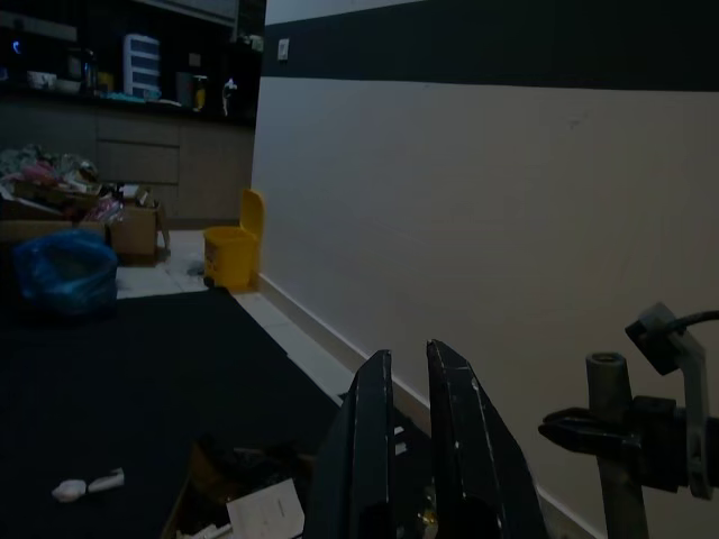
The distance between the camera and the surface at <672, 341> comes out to 355 millimetres.
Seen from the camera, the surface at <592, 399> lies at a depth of 382 millimetres.
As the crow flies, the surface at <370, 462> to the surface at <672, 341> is 370 millimetres.
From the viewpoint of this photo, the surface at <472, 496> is 69 millimetres away.
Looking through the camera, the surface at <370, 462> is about 75 millimetres away.
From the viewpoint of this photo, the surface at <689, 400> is 337 millimetres away.
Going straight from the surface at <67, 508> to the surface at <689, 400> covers 895 millimetres.
